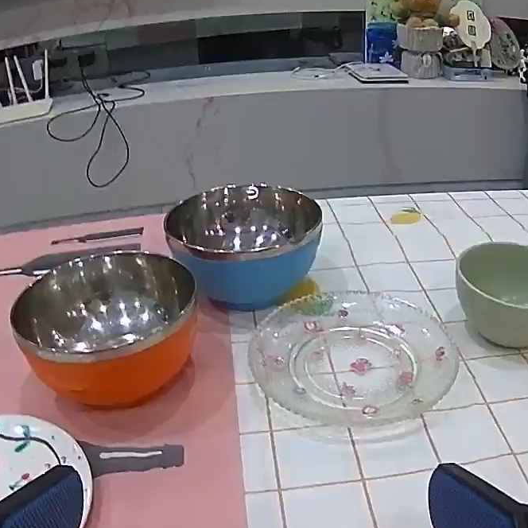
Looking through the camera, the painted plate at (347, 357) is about 433 mm away.
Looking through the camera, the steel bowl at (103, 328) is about 417 mm away.
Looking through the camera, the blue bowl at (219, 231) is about 503 mm away.
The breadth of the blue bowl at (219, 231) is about 113 mm.
